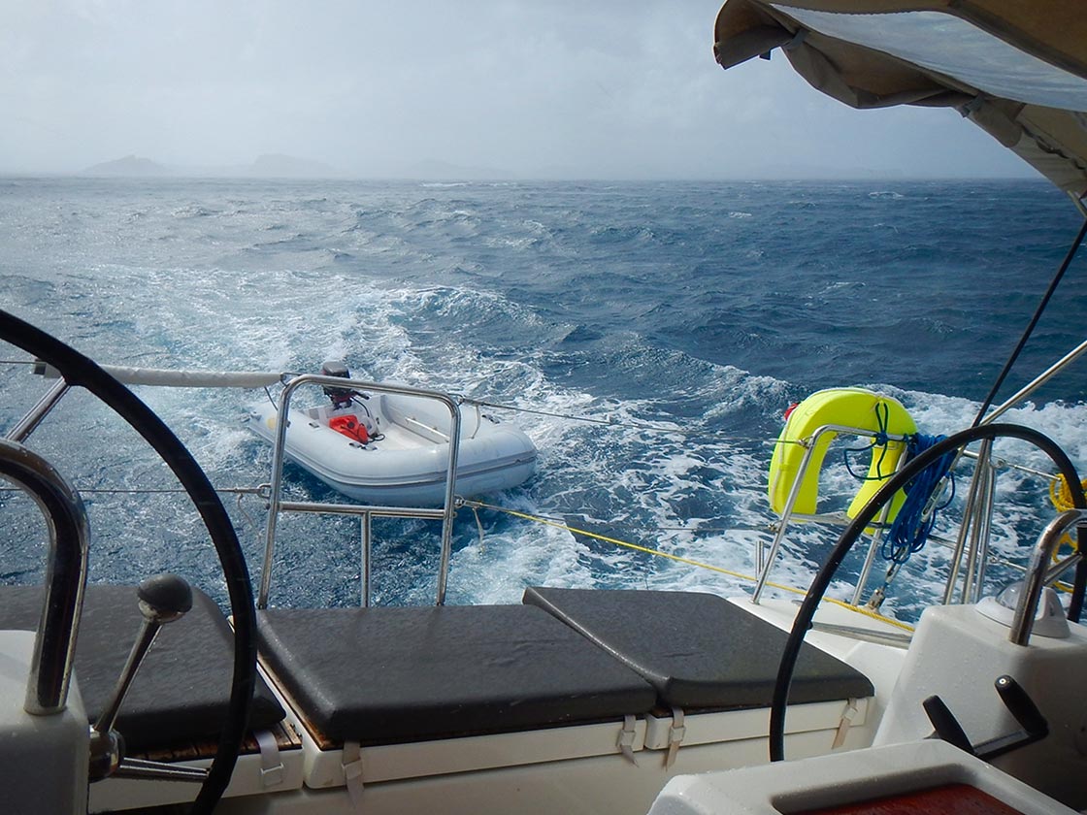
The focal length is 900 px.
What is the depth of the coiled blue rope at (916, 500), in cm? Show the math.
Opposite edges: (935, 435), (899, 563)
Real size ≈ 39.9 cm
Size in the image = √((935 - 899)² + (563 - 435)²) = 133 px
Depth = focal length × real size / size in the image = 900 × 39.9 / 133 = 270.0 cm
